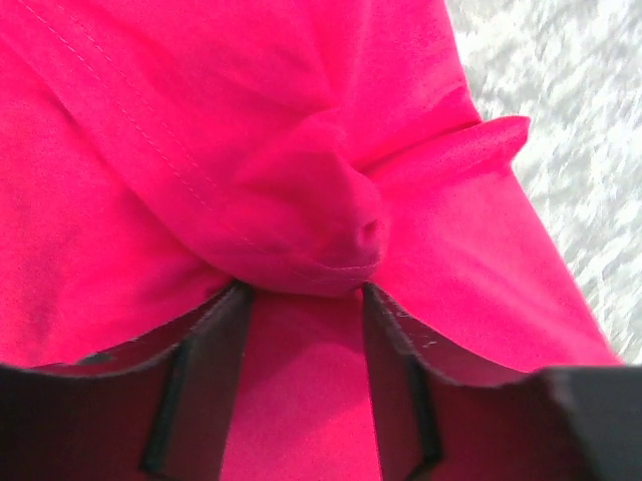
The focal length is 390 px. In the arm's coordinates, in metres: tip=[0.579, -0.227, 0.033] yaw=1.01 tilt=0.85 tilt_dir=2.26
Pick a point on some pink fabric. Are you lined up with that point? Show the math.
Pink fabric: pixel (297, 149)
Where the gripper would land if lowered straight down: (304, 289)
Gap right in the picture ≈ -0.006 m
Gap up in the picture ≈ 0.051 m
Picture right, in the arm's axes = (cos(yaw), sin(yaw)) = (cos(1.01), sin(1.01)) = (0.532, 0.847)
Picture up, in the arm's axes = (-sin(yaw), cos(yaw)) = (-0.847, 0.532)
Move = gap right * picture right + gap up * picture up = -0.006 * (0.532, 0.847) + 0.051 * (-0.847, 0.532) = (-0.046, 0.022) m
Goal = tip + move = (0.579, -0.227) + (-0.046, 0.022) = (0.533, -0.205) m
Length of the move = sqrt((-0.046)^2 + 0.022^2) = 0.051 m
Lined up (within 0.02 m)? 0.051 >= 0.02, so no
